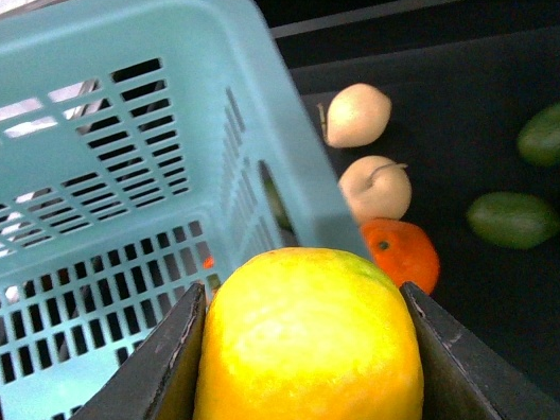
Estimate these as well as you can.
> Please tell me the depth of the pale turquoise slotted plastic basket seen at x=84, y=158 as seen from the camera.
~244mm
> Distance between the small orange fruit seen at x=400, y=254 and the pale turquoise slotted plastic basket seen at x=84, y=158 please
~293mm
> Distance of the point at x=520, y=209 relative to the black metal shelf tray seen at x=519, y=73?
~218mm
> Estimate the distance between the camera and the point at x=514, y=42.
~565mm
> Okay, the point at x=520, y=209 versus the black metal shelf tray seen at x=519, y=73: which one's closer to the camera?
the point at x=520, y=209
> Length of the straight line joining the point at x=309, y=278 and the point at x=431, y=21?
~608mm
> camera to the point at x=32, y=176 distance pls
~240mm
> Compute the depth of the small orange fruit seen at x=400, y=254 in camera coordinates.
~410mm
